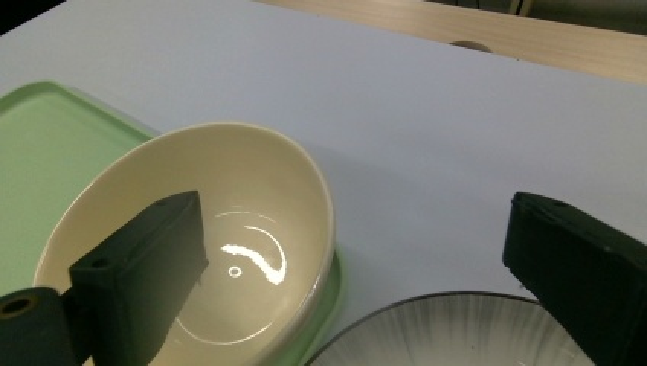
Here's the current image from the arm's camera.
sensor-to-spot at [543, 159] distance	210 mm.
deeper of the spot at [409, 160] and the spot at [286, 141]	The spot at [409, 160].
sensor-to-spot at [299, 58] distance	309 mm.
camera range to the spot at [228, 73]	309 mm.
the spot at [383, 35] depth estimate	315 mm.
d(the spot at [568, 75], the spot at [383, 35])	156 mm.
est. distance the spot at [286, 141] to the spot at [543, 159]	168 mm.
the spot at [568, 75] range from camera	254 mm.
